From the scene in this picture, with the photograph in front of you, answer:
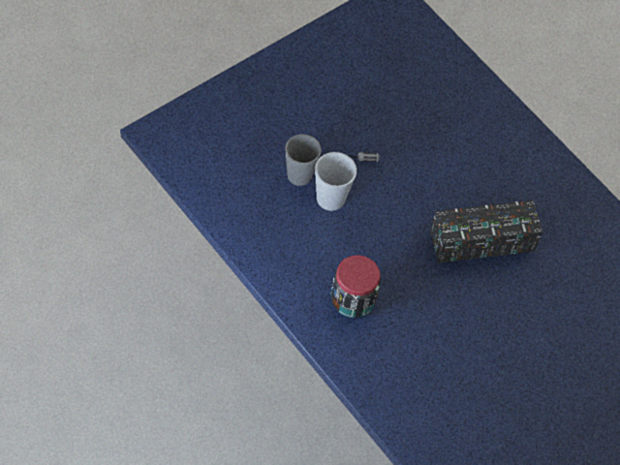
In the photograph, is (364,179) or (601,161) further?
(601,161)

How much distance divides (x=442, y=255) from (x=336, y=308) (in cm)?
23.1

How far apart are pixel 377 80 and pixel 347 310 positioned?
0.553 metres

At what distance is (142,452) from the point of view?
357.8 centimetres

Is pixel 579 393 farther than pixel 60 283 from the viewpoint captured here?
No

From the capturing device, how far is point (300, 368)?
371.7cm

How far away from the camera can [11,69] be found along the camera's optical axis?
4.087 meters

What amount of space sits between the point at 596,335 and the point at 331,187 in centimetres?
56.8

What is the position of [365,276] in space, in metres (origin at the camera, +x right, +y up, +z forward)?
(0.101, -0.080, 2.900)

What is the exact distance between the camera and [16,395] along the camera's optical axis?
3625 millimetres

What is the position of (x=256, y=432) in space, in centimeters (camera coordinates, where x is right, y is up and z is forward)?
(-12.2, -45.5, 362.6)

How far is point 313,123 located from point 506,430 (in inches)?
29.12

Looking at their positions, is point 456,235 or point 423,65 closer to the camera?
point 456,235

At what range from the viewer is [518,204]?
303.3cm

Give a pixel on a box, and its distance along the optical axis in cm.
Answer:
(485,231), 299.7 cm

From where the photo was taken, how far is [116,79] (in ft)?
13.439

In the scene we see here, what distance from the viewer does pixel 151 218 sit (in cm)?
389.3

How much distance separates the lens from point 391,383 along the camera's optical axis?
114.27 inches
